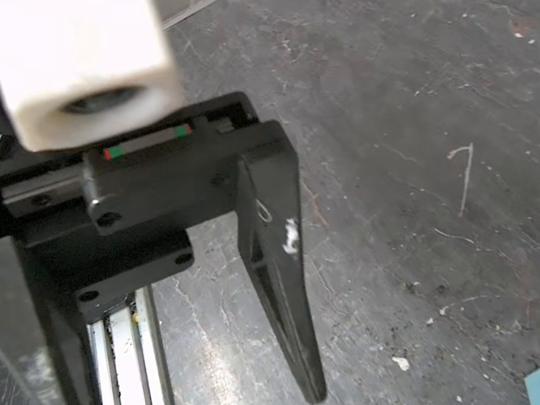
Measure how far the surface at <434, 234> and the surface at <518, 47> are from each other. (in inches) Approx. 8.1 inches
Find the depth of the surface at <282, 265>. (in inches) Approx. 6.0 inches
how far apart the surface at <111, 250> and the surface at <282, 265>
(in inches) Approx. 2.9 inches
